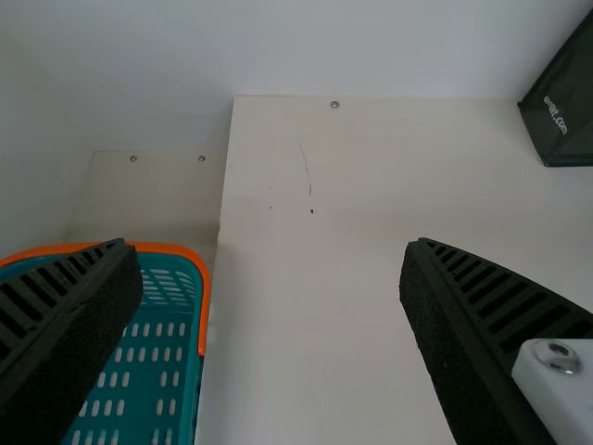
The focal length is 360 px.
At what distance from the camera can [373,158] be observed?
55.4 cm

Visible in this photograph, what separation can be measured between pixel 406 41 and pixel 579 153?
0.297 m

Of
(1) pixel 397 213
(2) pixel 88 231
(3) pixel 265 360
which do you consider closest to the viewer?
(3) pixel 265 360

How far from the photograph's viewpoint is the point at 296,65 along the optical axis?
1.838 feet

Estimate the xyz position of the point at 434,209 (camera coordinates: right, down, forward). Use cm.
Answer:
(19.6, -1.1, 51.3)

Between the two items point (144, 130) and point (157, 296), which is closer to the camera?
point (157, 296)

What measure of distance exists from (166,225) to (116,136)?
21.7cm

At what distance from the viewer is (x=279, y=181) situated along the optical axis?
532mm

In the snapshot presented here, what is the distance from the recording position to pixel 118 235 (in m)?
0.648

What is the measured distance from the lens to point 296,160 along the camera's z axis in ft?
1.807

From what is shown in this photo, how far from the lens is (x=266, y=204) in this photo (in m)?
0.512

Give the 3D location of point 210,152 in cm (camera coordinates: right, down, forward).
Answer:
(-17.5, -13.1, 73.8)

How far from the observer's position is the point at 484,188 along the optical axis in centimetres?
53.0

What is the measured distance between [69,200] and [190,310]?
359mm

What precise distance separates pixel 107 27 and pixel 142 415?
20.43 inches

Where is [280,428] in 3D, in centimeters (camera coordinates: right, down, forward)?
(-1.7, 22.6, 38.2)

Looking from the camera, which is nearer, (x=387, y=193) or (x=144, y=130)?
(x=387, y=193)

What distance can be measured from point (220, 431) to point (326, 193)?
1.060ft

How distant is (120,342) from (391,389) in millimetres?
345

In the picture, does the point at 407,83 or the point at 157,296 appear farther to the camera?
the point at 407,83

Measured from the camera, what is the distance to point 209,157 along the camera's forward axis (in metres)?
0.732

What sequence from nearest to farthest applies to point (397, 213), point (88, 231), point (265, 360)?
point (265, 360) < point (397, 213) < point (88, 231)

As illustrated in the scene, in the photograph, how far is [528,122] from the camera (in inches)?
22.81
